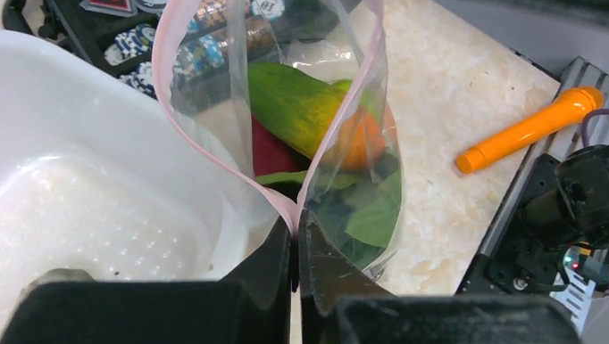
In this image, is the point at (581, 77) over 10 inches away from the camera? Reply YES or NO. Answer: YES
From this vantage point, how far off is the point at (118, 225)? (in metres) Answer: 0.378 metres
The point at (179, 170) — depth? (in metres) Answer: 0.332 metres
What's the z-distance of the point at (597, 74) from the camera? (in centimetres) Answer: 59.3 centimetres
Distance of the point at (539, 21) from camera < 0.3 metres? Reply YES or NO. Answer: NO
